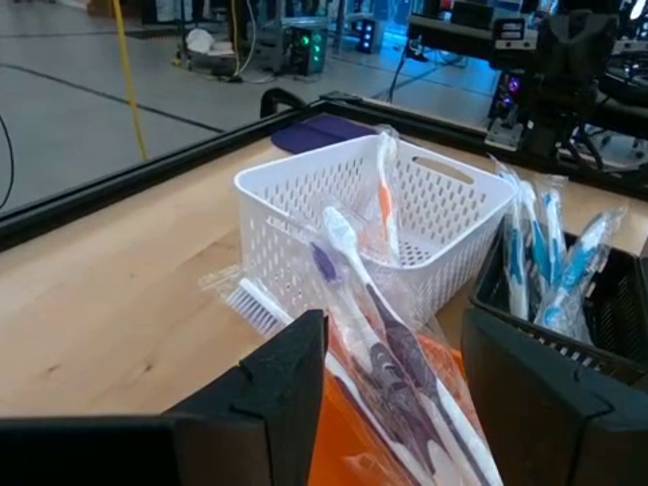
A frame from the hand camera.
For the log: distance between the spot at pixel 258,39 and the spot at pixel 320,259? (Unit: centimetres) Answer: 502.7 centimetres
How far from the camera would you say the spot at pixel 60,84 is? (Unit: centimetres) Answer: 348.5 centimetres
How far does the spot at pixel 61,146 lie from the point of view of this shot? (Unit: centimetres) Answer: 256.1 centimetres
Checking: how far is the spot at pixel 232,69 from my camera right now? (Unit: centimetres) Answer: 447.0 centimetres
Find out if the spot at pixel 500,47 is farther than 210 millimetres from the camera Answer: Yes
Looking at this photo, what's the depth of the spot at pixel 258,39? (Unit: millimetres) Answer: 4707 millimetres
